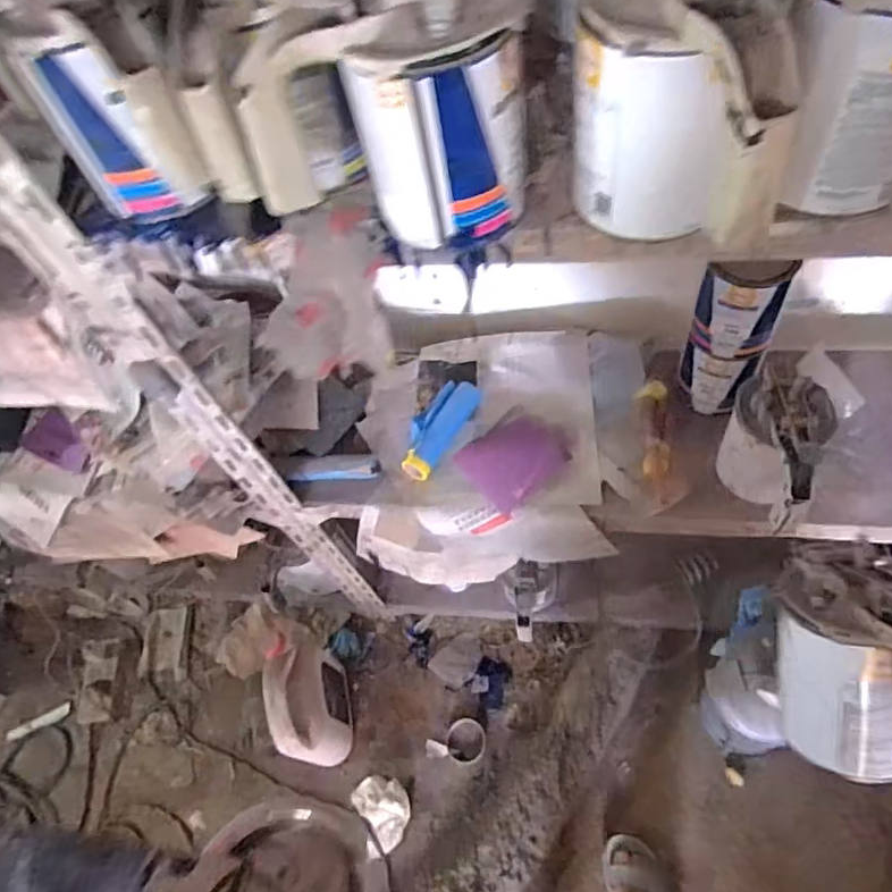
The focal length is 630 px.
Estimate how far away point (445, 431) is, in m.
0.912
